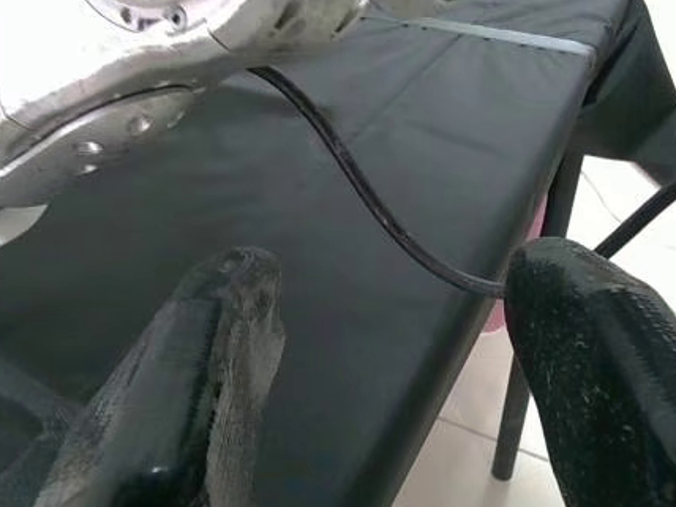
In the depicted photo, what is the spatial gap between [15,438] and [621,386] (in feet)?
0.697

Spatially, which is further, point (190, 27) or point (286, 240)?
point (286, 240)

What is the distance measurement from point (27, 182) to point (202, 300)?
92 millimetres

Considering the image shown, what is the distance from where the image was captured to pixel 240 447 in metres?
0.075

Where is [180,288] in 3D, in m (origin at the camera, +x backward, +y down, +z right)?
(-0.083, 0.004, -0.020)

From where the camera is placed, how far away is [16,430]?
0.222 m

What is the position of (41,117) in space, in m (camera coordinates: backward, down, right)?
(-0.129, -0.028, -0.060)

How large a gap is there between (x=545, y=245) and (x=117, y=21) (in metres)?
0.085

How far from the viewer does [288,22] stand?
11.4 cm

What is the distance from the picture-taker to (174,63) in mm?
119

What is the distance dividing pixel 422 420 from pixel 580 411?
17.7 cm

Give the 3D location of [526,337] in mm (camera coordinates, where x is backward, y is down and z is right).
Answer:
(-93, 12, 27)

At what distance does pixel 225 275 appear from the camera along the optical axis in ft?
0.285

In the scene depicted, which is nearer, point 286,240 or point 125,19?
point 125,19

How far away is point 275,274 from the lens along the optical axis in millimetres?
103

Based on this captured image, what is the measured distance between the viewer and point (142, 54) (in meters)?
0.117

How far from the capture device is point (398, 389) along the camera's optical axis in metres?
0.244

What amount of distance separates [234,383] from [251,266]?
0.083 ft

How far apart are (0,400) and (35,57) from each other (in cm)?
15.2

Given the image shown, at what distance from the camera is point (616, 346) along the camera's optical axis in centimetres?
6.9
